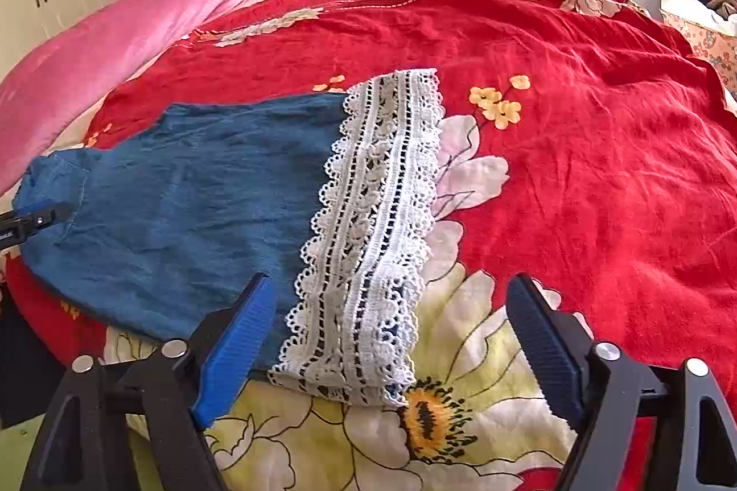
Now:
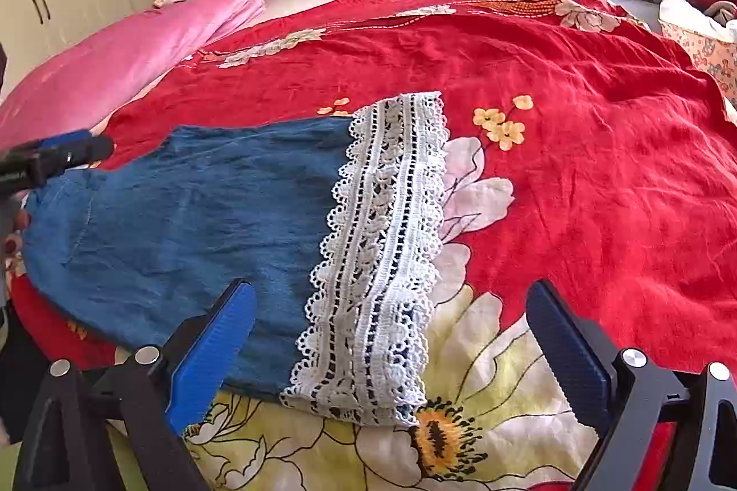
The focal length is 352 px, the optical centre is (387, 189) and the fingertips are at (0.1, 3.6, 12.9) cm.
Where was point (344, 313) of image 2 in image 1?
[334, 289]
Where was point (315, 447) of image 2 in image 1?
[302, 426]
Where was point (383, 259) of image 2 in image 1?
[374, 235]
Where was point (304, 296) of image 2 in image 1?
[294, 272]
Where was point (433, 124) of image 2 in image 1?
[428, 101]
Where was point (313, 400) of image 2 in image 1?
[301, 378]
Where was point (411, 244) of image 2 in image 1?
[402, 220]
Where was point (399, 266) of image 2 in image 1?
[390, 242]
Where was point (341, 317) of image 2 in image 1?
[330, 293]
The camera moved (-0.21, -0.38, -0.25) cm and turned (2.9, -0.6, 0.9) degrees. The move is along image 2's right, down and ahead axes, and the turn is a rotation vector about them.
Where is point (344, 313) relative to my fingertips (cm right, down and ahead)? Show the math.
Same point in image 1: (334, 289)
Lens distortion: small
Without the rotation = (334, 289) rotated by (-2.9, 0.6, -0.9) degrees = (339, 309)
Disparity in x = 339 − 344 = -5 px, too small to triangulate
Depth ≈ 15.9 cm
Right of the camera ≈ -2.0 cm
Down from the camera ≈ 5.9 cm
Offset = (right, down, depth) − fingertips = (-2.0, 5.9, 15.9) − (0.1, 3.6, 12.9) = (-2.1, 2.3, 3.0) cm
Between the fingers? no
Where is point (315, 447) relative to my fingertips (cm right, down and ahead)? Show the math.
Same point in image 1: (302, 426)
Lens distortion: too large to triangulate
Depth ≈ 12.8 cm
Right of the camera ≈ -3.4 cm
Down from the camera ≈ 12.0 cm
Offset = (right, down, depth) − fingertips = (-3.4, 12.0, 12.8) − (0.1, 3.6, 12.9) = (-3.5, 8.4, -0.1) cm
Between the fingers? no
